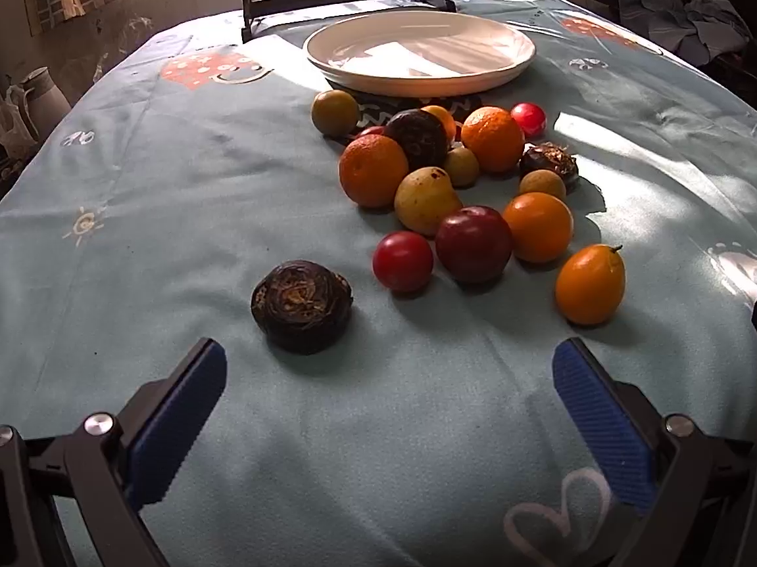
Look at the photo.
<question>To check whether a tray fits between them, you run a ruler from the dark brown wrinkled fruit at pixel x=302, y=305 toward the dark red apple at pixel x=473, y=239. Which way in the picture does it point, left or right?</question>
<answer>Right</answer>
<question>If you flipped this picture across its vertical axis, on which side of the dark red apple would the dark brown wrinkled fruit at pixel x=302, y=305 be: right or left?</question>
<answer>Right</answer>
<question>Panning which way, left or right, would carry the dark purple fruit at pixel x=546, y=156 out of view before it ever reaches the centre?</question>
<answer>Left</answer>
